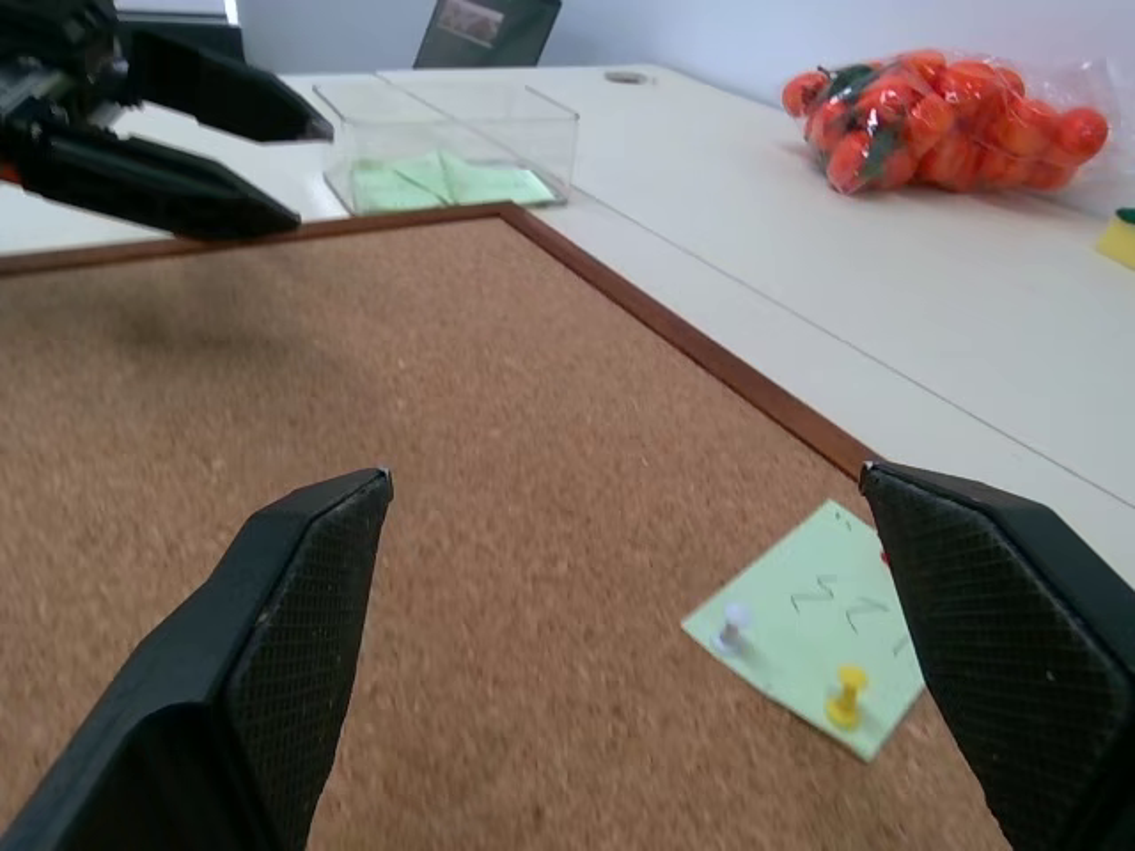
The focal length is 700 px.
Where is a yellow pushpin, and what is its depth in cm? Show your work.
Pixel: (853, 678)
Opposite edges: (840, 726), (853, 667)
Size in pixels = sqrt((853 - 840)^2 + (726 - 667)^2) = 60 px
Physical size: about 1.4 cm
Depth = focal length * physical size / size in pixels = 700 * 1.4 / 60 = 16.3 cm
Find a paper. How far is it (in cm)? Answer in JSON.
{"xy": [818, 594], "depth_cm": 19.1}
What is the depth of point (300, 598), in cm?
7.0
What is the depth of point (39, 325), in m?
0.26
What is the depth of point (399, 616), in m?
0.17
